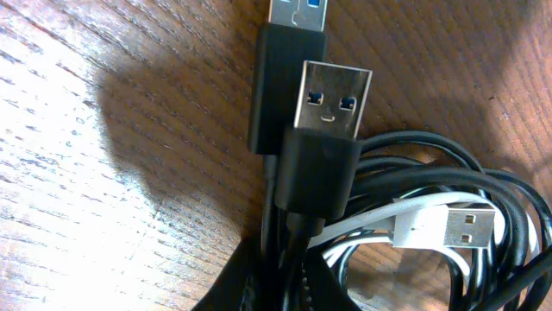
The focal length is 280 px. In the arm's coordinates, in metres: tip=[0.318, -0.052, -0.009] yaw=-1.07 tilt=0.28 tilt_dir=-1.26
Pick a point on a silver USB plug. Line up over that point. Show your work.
Silver USB plug: at (334, 83)
Where the gripper would land: (275, 255)
Gap right in the image ~ 0.008 m
Gap up in the image ~ 0.062 m
Image right, in the arm's axes = (cos(yaw), sin(yaw)) = (cos(-1.07), sin(-1.07)) = (0.480, -0.877)
Image up, in the arm's axes = (-sin(yaw), cos(yaw)) = (0.877, 0.480)
Move = gap right * image right + gap up * image up = 0.008 * (0.480, -0.877) + 0.062 * (0.877, 0.480) = (0.058, 0.023) m
Goal = tip + move = (0.318, -0.052) + (0.058, 0.023) = (0.376, -0.029) m
Length of the move = sqrt(0.058**2 + 0.023**2) = 0.062 m
Lined up already (within 0.02 m)? 0.062 >= 0.02, so no
